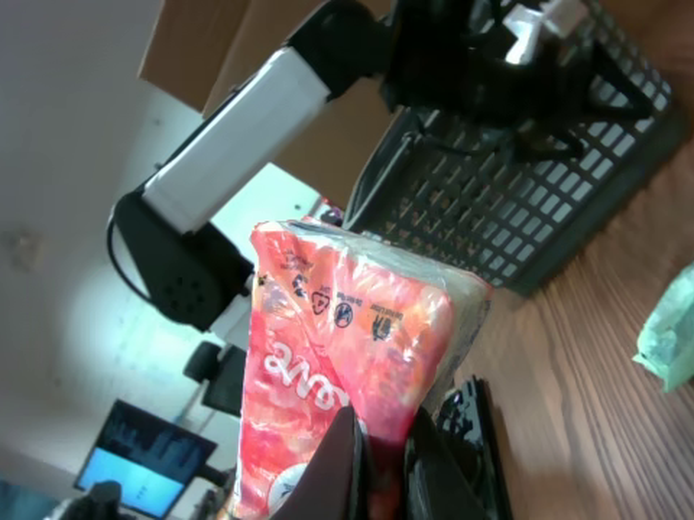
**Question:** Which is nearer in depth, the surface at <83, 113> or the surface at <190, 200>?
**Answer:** the surface at <190, 200>

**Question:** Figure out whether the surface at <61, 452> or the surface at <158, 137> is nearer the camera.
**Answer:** the surface at <158, 137>

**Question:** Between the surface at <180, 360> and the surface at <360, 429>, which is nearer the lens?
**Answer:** the surface at <360, 429>

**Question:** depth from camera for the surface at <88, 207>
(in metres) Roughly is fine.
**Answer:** approximately 2.9 m

